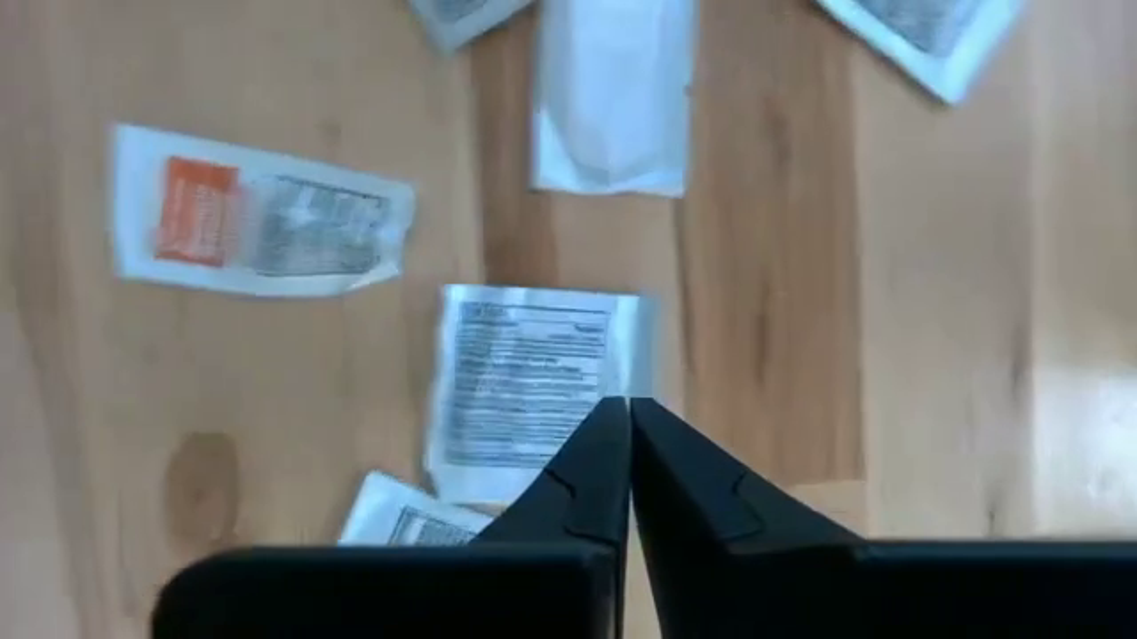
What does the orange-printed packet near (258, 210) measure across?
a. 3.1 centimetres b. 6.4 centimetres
a.
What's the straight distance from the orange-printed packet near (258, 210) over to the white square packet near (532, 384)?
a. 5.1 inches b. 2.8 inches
b.
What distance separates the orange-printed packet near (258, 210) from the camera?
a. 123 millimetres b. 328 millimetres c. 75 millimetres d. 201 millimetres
a.
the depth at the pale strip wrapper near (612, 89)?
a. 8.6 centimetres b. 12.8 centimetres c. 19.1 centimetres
b.
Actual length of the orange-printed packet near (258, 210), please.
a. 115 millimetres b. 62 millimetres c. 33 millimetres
b.
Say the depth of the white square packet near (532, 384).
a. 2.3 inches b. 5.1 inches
b.
